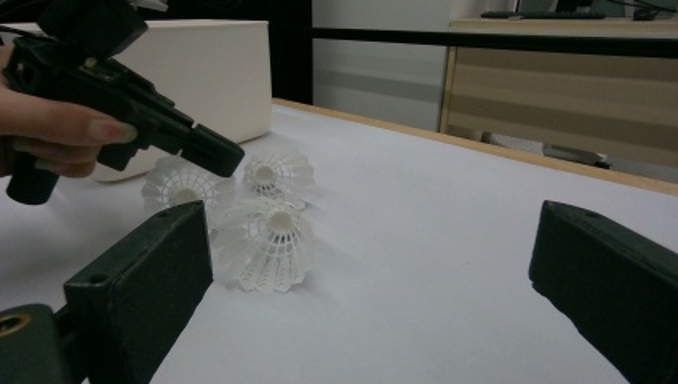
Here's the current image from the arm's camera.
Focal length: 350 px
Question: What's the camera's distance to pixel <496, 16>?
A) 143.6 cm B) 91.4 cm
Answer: A) 143.6 cm

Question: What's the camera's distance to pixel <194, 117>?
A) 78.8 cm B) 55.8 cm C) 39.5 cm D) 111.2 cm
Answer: C) 39.5 cm

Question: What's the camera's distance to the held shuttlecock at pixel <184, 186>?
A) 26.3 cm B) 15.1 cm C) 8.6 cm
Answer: A) 26.3 cm

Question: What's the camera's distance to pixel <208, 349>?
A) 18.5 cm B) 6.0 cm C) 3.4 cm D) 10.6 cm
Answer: A) 18.5 cm

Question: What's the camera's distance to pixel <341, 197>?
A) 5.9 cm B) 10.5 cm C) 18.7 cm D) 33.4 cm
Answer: D) 33.4 cm

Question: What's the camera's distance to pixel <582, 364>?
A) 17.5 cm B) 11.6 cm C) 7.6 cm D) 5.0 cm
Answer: A) 17.5 cm

